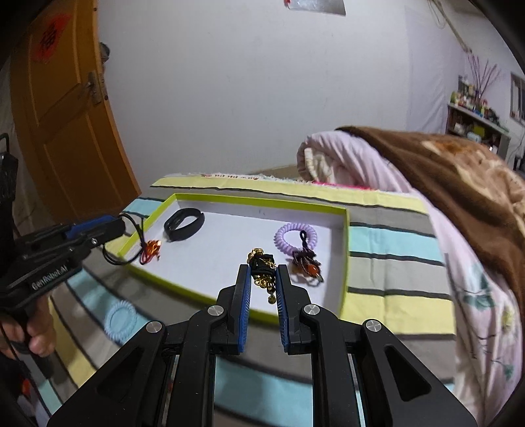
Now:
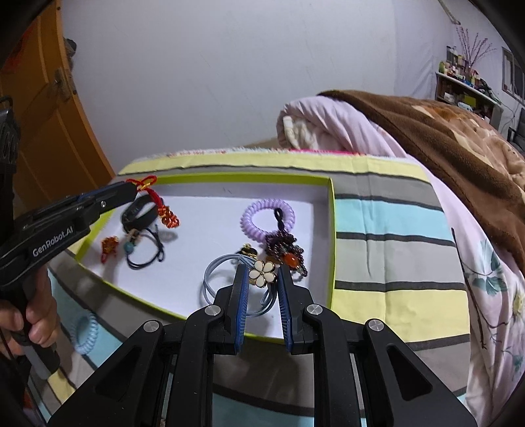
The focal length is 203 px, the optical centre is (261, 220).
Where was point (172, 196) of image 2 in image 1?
[212, 212]
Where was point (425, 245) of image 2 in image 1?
[418, 264]
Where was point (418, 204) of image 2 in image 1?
[416, 232]
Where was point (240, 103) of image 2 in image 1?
[262, 129]
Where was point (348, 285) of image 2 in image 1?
[356, 290]
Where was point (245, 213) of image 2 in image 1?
[278, 232]
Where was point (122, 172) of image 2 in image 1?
[156, 184]
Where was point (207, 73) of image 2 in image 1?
[233, 97]
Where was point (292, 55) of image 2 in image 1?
[314, 85]
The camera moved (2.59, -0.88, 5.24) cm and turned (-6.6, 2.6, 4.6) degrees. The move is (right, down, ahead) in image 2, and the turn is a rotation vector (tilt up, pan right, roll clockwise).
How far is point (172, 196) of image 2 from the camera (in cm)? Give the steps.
Match in image 1: (212, 212)
Lens distortion: too large to triangulate
Depth ≈ 25.6 cm
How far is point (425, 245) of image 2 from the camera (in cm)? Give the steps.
Match in image 1: (418, 264)
Lens distortion: too large to triangulate
Depth ≈ 14.7 cm
